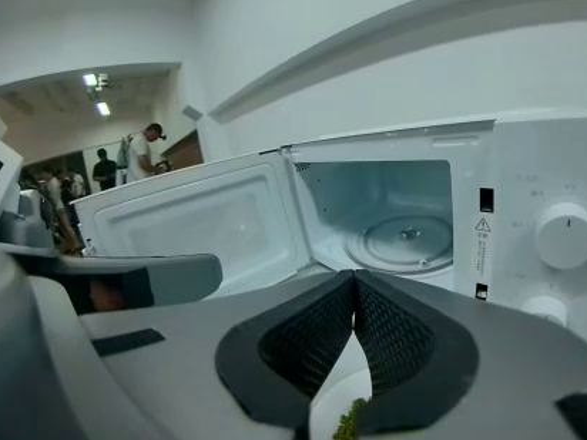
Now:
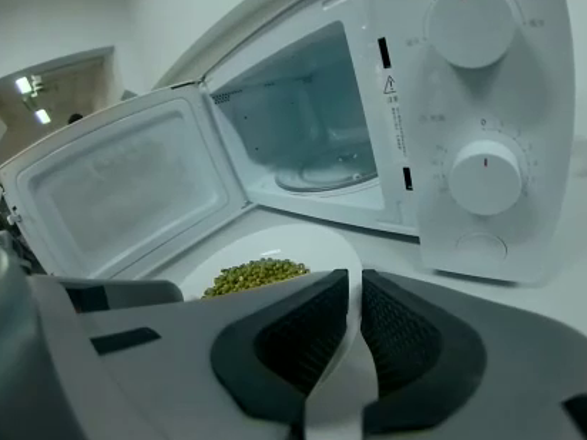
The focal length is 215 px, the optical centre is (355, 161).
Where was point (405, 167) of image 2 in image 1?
[479, 283]
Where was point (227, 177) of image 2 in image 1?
[298, 236]
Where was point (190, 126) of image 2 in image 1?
[272, 188]
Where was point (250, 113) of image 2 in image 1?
[323, 176]
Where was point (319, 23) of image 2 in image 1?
[427, 156]
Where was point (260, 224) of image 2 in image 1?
hidden
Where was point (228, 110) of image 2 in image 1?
[307, 176]
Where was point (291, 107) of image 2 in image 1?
[358, 170]
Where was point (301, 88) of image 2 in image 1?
hidden
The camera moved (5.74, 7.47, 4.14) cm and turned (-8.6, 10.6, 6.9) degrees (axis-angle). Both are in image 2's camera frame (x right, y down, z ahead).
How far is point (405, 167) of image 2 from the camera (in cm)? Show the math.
Same point in image 1: (479, 283)
Lens distortion: too large to triangulate
Estimated depth ≈ 17.8 cm
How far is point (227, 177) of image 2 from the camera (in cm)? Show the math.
Same point in image 1: (298, 236)
Lens distortion: too large to triangulate
Estimated depth ≈ 34.7 cm
